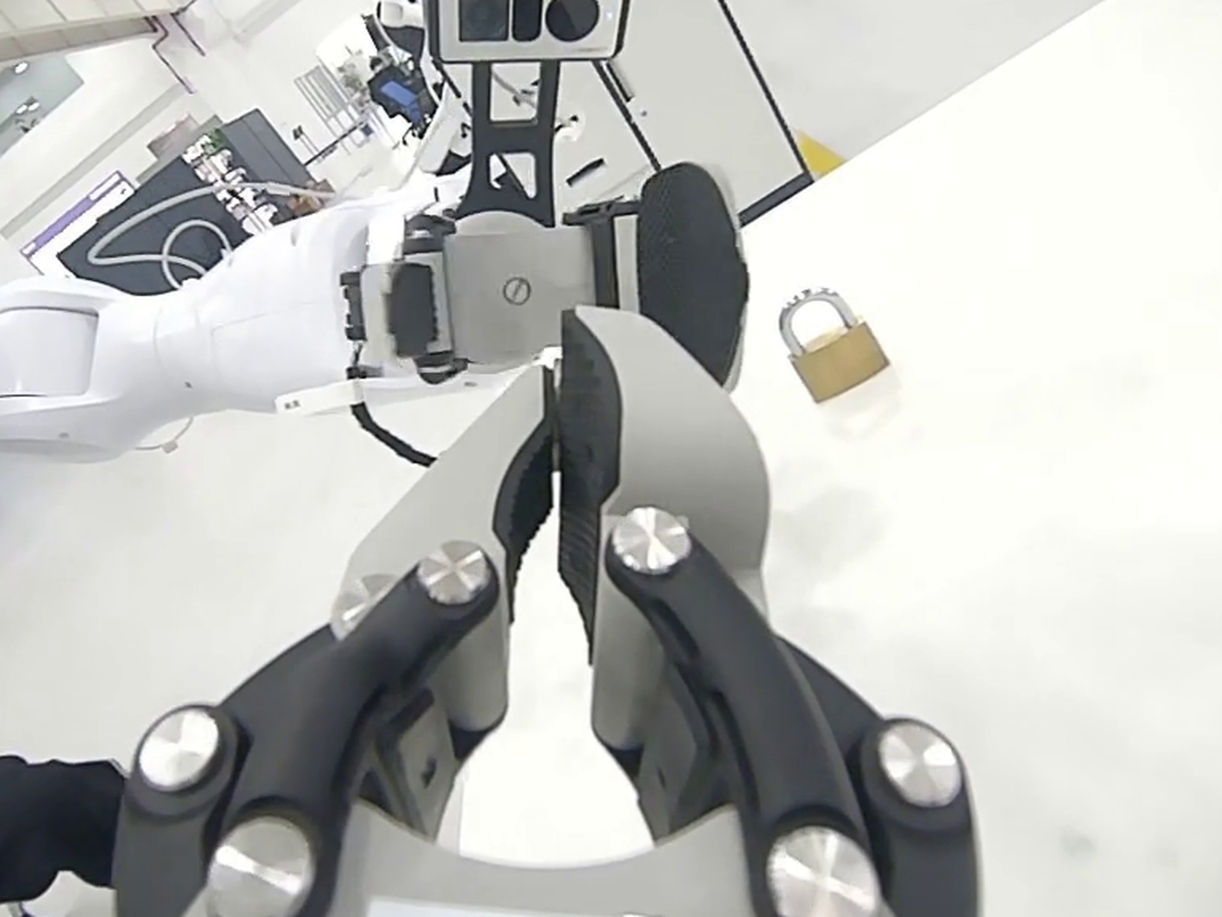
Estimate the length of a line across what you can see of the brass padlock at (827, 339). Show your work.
Physical size ≈ 4.0 cm
Edges: (793, 359), (862, 320)
Apparent size = sqrt((862 - 793)^2 + (359 - 320)^2) = 79 px
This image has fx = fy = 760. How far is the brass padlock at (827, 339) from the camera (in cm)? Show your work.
Distance from the camera = focal length * physical size / apparent size = 760 * 4.0 / 79 = 38.5 cm
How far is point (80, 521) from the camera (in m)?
4.37
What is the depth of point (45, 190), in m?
6.21
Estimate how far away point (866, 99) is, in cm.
250.9
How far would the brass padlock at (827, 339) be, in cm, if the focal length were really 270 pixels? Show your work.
Distance from the camera = focal length * physical size / apparent size = 270 * 4.0 / 79 = 13.7 cm
